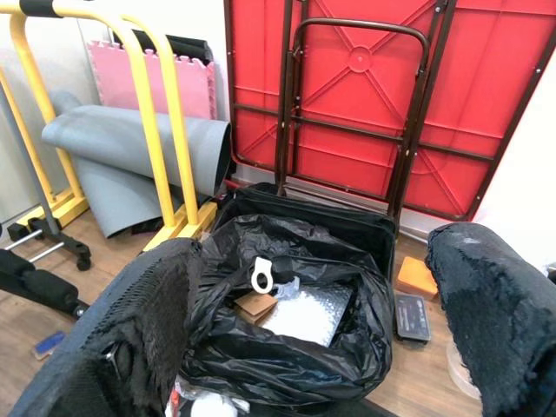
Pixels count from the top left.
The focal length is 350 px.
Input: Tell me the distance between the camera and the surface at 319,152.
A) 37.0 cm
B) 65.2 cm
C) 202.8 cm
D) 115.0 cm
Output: D)
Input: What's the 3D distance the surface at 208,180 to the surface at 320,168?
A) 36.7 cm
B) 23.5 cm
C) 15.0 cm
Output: A)
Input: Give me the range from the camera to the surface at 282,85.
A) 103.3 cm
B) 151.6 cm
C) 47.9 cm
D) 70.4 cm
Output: A)
